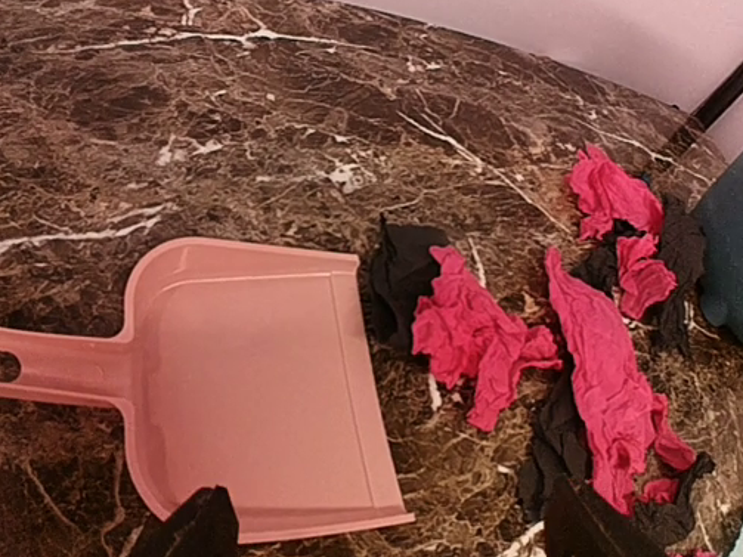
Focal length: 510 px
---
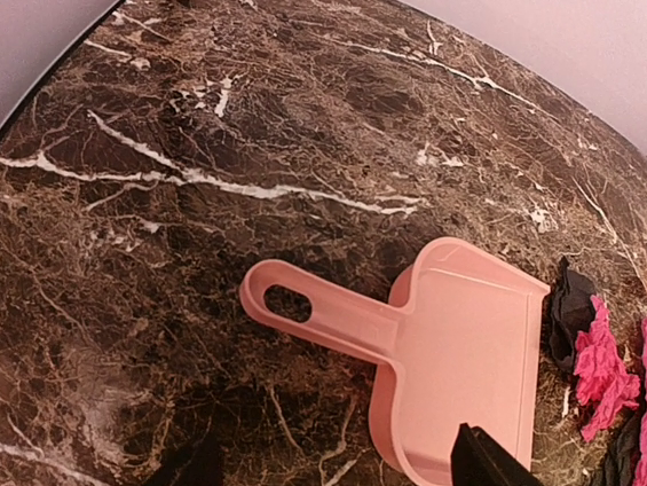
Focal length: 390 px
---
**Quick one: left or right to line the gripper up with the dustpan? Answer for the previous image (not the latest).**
left

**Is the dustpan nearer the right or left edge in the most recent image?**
right

